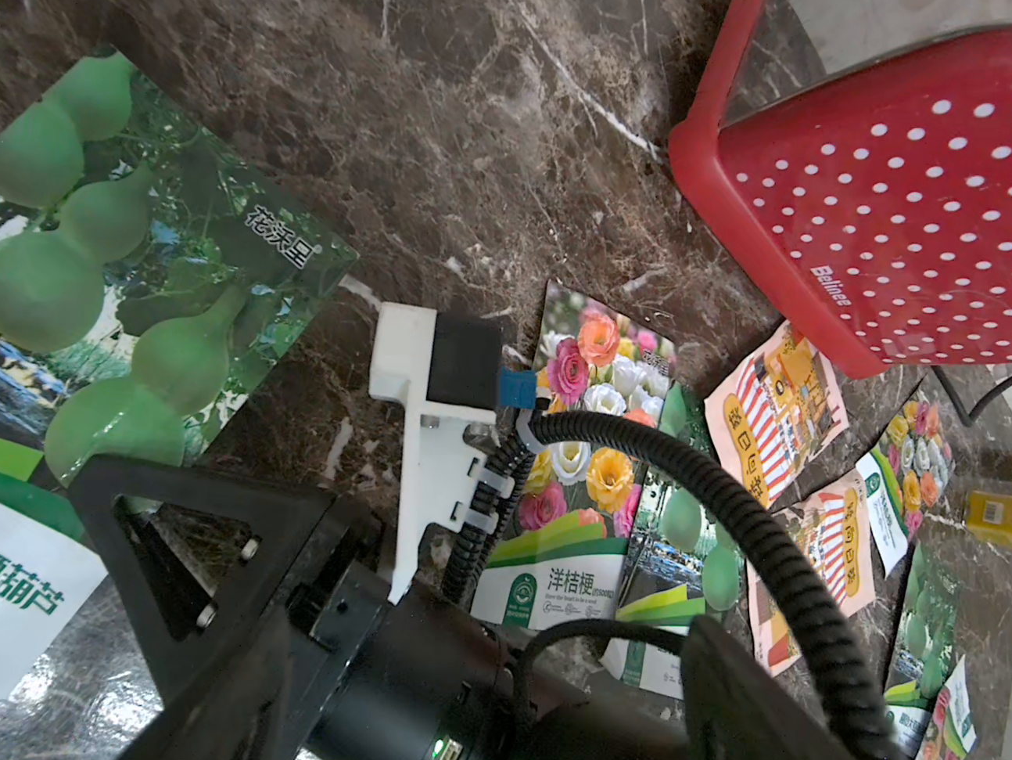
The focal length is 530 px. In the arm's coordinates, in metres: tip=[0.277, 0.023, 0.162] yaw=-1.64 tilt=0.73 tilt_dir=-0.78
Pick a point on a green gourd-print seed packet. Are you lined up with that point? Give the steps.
Green gourd-print seed packet: at (18, 333)
Where the gripper would land if lowered vertically: (349, 536)
Error right in the image ≈ -0.093 m
Error up in the image ≈ 0.061 m
Image right, in the arm's axes = (cos(yaw), sin(yaw)) = (cos(-1.64), sin(-1.64)) = (-0.069, -0.998)
Image up, in the arm's axes = (-sin(yaw), cos(yaw)) = (0.998, -0.069)
Move = error right * image right + error up * image up = -0.093 * (-0.069, -0.998) + 0.061 * (0.998, -0.069) = (0.067, 0.089) m
New position = tip + move = (0.277, 0.023) + (0.067, 0.089) = (0.344, 0.112) m
Length of the move = sqrt(0.067^2 + 0.089^2) = 0.111 m
Lined up (within 0.02 m)? 0.111 >= 0.02, so no
